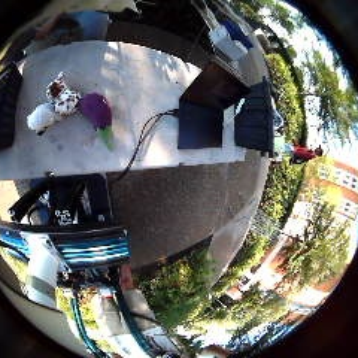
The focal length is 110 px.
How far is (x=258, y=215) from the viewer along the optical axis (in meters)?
3.368

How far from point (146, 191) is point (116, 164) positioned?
0.661m

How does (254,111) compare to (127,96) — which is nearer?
(127,96)

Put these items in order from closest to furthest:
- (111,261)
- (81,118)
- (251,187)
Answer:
(81,118)
(111,261)
(251,187)

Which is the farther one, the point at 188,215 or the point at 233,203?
the point at 233,203

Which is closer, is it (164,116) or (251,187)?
(164,116)

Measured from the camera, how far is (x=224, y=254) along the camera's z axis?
287.6 cm

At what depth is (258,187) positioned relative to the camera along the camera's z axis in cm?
282.6

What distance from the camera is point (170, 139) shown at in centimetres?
50.1

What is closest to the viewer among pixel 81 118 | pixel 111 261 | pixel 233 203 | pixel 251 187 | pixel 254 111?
pixel 81 118

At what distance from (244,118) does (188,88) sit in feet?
1.645

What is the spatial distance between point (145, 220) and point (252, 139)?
1175 mm

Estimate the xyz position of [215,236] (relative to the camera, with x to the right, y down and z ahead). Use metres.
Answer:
(0.729, 1.133, 2.079)

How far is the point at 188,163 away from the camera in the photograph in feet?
1.994

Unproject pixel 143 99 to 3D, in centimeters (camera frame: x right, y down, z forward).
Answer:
(-13.8, -32.3, 37.2)

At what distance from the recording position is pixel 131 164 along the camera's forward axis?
441 mm

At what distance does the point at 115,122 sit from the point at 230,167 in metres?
1.728

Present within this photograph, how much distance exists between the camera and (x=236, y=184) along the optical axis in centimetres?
195.1

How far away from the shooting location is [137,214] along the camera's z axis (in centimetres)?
104.7

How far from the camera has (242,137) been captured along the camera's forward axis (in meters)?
0.719

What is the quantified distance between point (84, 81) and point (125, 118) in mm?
231

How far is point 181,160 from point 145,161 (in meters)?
0.190

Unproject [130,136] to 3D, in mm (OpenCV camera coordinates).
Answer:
(-190, -165, 396)
